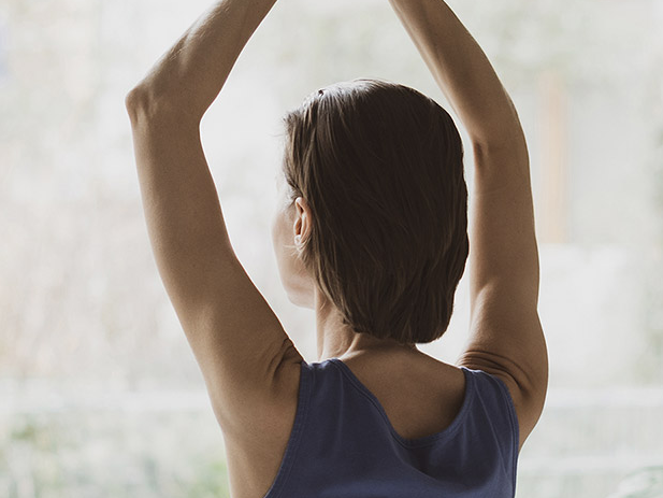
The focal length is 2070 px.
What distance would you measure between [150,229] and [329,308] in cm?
16

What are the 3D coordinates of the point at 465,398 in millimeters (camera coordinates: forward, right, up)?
(1537, 100, -111)

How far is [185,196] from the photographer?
1.46m

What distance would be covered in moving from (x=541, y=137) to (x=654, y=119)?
0.31 meters

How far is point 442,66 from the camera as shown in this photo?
1.71 metres

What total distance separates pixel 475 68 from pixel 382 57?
11.5ft

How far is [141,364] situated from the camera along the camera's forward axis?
514 centimetres

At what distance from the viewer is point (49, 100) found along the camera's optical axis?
5046 millimetres

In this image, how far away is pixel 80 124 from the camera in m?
5.06

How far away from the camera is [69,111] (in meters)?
5.06

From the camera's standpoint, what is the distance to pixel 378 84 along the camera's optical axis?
155cm

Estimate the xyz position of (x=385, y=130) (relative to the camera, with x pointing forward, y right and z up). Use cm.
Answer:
(152, 4, 9)

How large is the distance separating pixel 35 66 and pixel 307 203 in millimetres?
3601

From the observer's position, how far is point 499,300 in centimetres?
169

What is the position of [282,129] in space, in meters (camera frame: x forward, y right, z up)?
(1.61, -0.04, 0.09)

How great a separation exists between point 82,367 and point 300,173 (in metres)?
3.63

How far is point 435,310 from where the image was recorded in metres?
1.56
